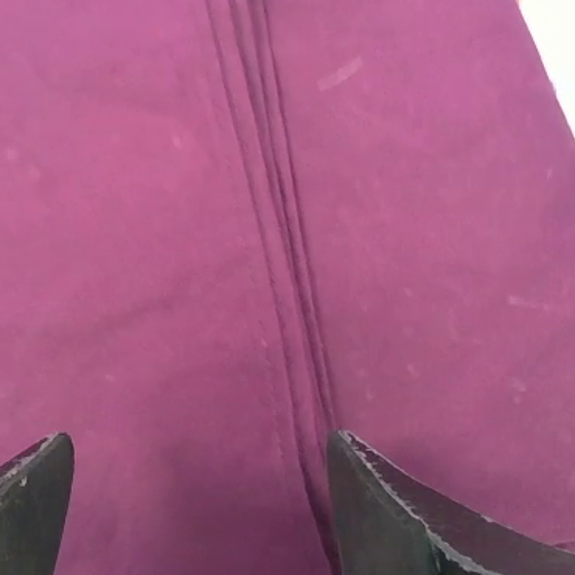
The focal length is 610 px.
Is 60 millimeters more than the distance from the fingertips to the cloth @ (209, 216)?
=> No.
